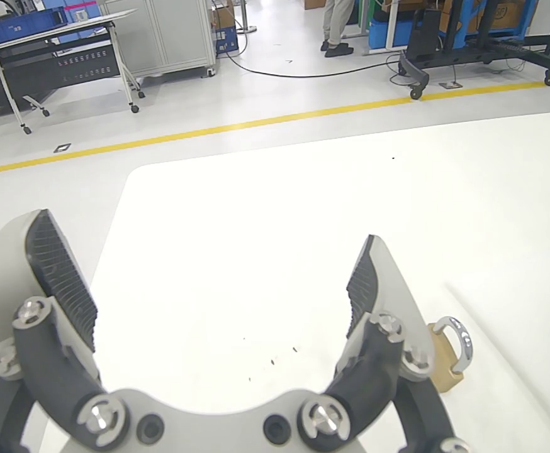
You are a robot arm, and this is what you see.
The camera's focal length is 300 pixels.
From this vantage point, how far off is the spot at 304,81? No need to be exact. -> approx. 8 ft
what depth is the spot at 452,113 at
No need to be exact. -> approx. 7 ft
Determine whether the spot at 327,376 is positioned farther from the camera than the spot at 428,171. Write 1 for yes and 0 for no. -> 0
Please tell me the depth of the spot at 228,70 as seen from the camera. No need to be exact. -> approx. 10 ft
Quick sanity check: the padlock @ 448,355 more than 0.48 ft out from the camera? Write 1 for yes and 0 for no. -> 1
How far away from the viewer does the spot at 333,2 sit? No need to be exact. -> approx. 9 ft
